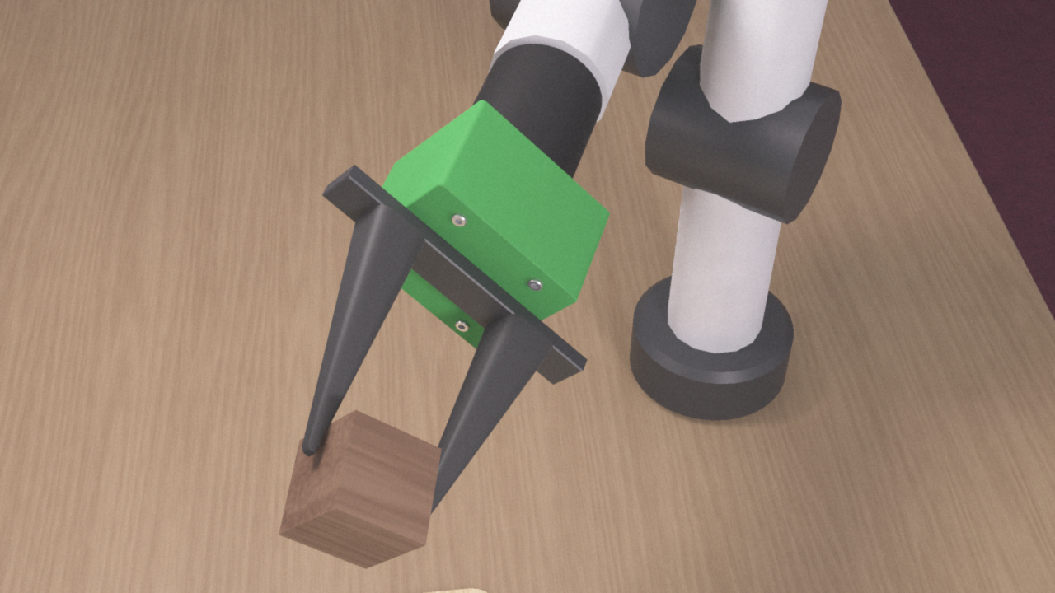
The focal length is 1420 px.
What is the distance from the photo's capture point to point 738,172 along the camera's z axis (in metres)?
0.609

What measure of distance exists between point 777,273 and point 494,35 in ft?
0.926

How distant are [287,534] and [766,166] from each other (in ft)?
0.931

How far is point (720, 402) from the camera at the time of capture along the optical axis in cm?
69.9

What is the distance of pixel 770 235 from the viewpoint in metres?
0.654

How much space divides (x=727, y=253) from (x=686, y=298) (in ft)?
0.134

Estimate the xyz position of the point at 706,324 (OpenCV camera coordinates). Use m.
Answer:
(0.087, 0.014, 0.687)

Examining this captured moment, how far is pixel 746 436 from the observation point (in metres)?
0.706

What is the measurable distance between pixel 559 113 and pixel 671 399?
24.3cm

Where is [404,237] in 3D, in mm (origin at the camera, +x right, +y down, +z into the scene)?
(-39, -19, 451)

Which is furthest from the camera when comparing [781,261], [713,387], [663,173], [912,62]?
[912,62]

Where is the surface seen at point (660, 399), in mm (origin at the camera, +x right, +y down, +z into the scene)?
(67, 52, 713)

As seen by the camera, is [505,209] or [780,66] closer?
[505,209]

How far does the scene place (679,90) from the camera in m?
0.615

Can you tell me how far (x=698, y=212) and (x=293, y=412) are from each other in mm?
227

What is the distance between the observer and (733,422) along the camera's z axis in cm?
71.3

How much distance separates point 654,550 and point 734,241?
147mm

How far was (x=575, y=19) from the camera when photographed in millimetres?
528

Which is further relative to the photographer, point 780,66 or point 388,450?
point 780,66

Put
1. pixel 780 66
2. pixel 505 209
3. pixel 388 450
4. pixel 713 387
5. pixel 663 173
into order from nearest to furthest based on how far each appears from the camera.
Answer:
pixel 388 450, pixel 505 209, pixel 780 66, pixel 663 173, pixel 713 387

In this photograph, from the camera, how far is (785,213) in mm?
615

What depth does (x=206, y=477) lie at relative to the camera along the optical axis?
2.236 feet
